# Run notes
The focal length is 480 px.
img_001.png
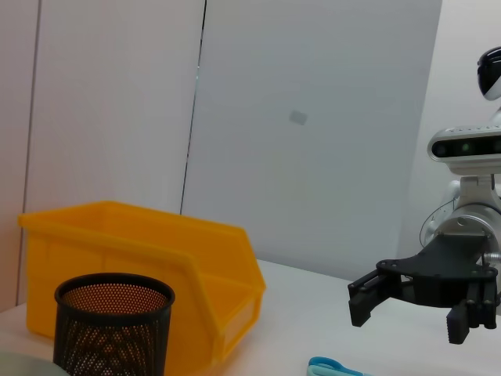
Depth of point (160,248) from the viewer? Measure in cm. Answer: 41.2
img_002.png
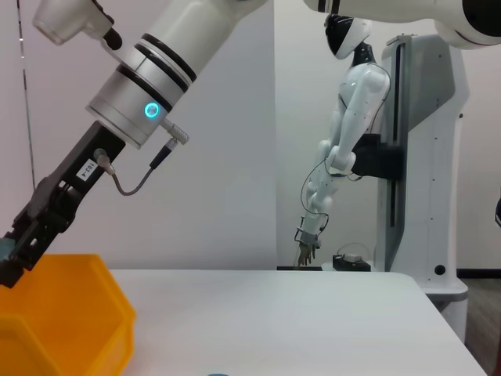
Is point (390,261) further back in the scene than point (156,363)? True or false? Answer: true
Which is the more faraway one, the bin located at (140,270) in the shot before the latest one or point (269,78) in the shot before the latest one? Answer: point (269,78) in the shot before the latest one
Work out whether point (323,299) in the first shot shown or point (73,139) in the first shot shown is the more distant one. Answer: point (323,299) in the first shot shown
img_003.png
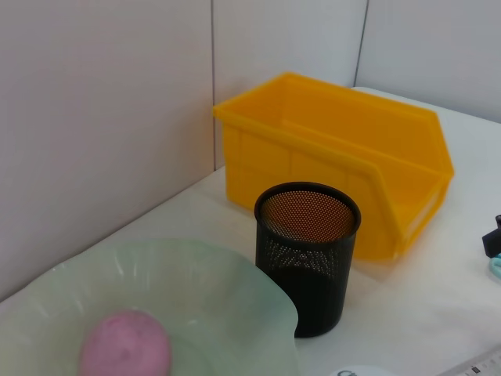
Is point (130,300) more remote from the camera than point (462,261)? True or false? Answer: false
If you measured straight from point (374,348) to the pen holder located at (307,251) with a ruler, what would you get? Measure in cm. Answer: 11.6
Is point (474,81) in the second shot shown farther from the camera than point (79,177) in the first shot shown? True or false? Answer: true
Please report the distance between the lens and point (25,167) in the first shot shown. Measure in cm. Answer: 51.8
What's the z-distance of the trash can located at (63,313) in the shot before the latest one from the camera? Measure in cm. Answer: 45.9
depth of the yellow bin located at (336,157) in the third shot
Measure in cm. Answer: 41.7
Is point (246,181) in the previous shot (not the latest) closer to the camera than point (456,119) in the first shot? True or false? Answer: true
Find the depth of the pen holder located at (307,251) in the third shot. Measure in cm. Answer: 34.5
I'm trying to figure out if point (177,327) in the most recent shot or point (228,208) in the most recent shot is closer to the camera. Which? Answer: point (177,327) in the most recent shot
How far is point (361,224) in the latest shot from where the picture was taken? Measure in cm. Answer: 44.4
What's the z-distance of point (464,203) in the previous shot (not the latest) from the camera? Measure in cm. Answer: 270.9
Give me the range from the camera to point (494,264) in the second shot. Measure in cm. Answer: 277.4
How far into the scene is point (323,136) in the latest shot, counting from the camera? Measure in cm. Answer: 56.9
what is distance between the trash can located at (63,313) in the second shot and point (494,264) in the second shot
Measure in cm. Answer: 283.8
